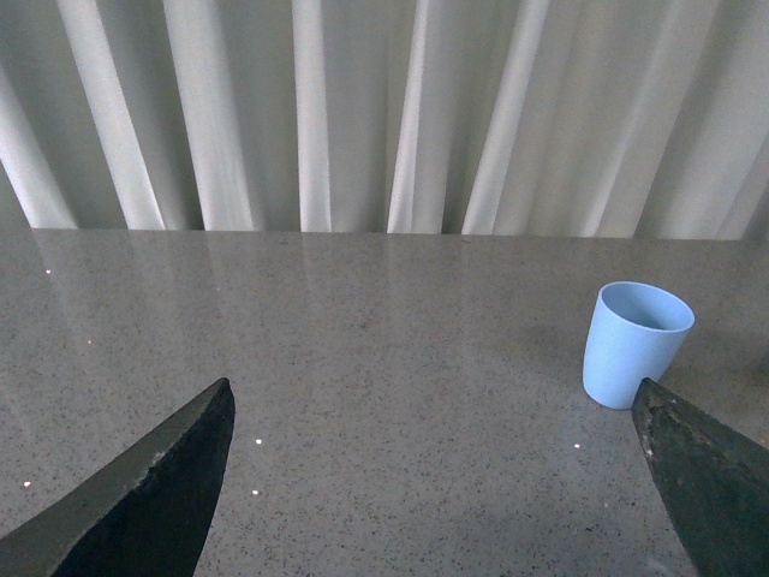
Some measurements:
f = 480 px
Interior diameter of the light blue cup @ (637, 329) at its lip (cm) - 7.0 cm
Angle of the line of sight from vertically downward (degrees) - 59 deg
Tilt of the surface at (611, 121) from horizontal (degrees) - 86 deg
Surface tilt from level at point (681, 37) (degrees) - 85 deg
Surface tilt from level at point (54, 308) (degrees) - 0 deg
